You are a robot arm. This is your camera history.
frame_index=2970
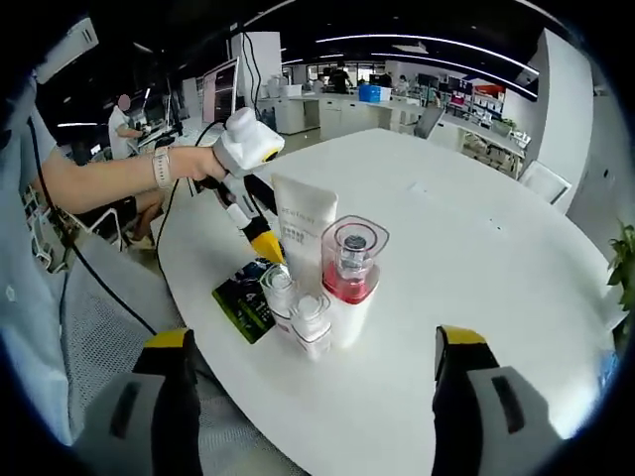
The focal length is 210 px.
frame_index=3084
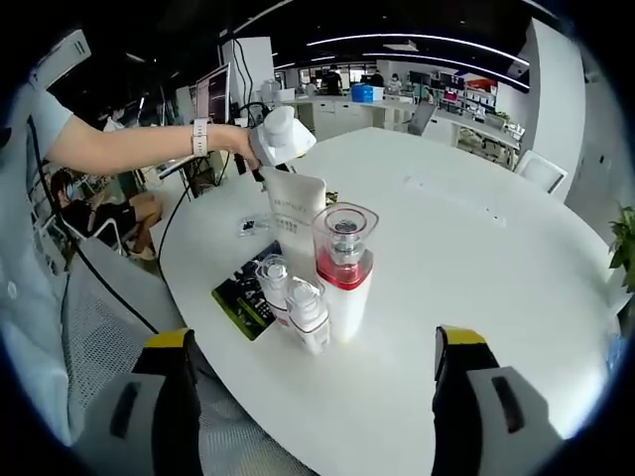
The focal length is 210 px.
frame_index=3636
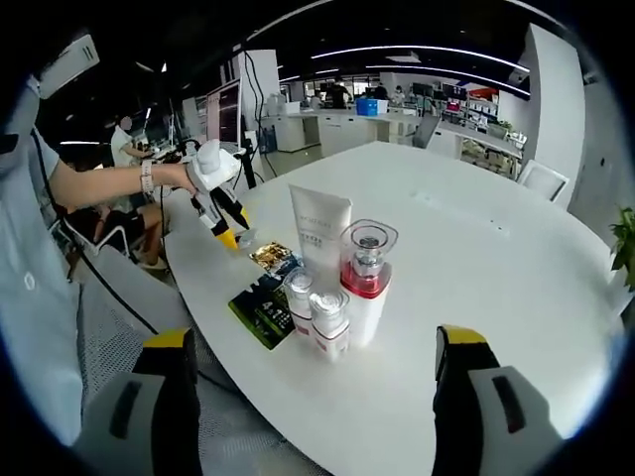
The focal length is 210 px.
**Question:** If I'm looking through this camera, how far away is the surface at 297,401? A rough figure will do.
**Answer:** The camera is 181 millimeters from the surface at 297,401.

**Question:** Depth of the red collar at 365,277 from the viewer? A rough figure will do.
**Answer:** Around 156 millimeters.

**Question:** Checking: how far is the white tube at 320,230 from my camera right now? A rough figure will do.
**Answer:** About 174 millimeters.

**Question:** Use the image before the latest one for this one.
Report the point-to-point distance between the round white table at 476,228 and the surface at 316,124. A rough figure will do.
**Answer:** ~3018 millimeters

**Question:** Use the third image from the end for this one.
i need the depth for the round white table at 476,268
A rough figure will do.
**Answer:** Roughly 292 millimeters from the viewpoint.

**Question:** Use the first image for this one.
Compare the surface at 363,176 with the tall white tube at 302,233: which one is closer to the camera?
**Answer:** The tall white tube at 302,233, by the look of it.

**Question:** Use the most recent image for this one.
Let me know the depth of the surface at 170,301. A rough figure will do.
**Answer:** 287 millimeters from the camera.

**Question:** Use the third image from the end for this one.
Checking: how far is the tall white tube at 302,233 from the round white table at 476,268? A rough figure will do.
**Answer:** That's roughly 333 millimeters.

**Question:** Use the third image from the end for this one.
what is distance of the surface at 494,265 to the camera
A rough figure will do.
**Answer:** Its depth is about 292 millimeters.

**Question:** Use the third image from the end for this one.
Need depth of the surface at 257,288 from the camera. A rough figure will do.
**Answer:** It's about 292 millimeters away.

